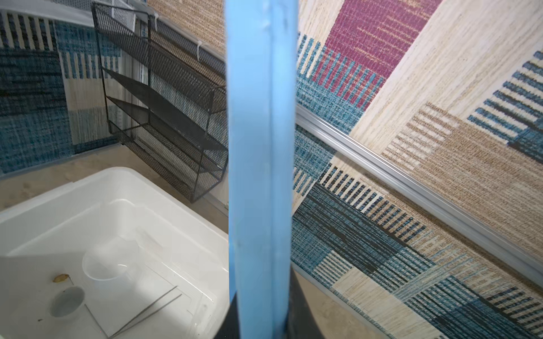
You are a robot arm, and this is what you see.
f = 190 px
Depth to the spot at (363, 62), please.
35.5 centimetres.
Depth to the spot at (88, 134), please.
60.3 centimetres.
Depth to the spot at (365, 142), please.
40.8 centimetres.
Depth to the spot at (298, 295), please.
7.1 centimetres.
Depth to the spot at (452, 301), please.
45.1 centimetres.
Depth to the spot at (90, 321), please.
32.8 centimetres.
